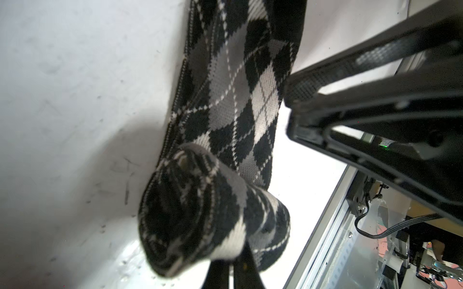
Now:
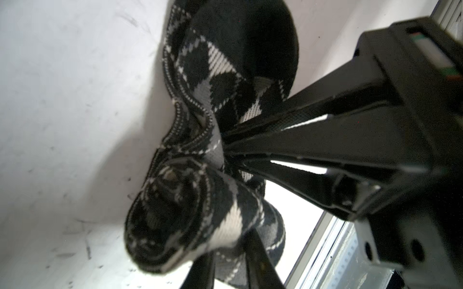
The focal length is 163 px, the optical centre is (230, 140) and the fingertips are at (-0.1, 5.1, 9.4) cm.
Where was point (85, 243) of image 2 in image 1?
[125, 186]
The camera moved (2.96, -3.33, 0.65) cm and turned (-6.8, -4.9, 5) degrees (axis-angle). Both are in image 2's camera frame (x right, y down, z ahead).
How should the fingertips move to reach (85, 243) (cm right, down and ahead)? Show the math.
Same point in image 1: (125, 186)
Lens distortion: small
Corrected for the turn = (125, 186) rotated by (6.8, 4.9, -5) degrees = (149, 172)
Parallax in y = 172 - 243 = -71 px
Pixels from centre = 172 - 140 = 32 px
Depth = (focal length × move down - pixels from centre × move ahead) / parallax = (163 × (-3.33) - 32 × 0.65) / (-71) = (-542.79 - 20.8) / (-71) = -563.59 / (-71) = 7.9 cm
Right of the camera ≈ -7.1 cm
Down from the camera ≈ 4.7 cm
Offset = (right, down, depth) - fingertips = (-7.1, 4.7, 7.9) - (-0.1, 5.1, 9.4) = (-7.0, -0.4, -1.5) cm
Is that point where the fingertips would close? no
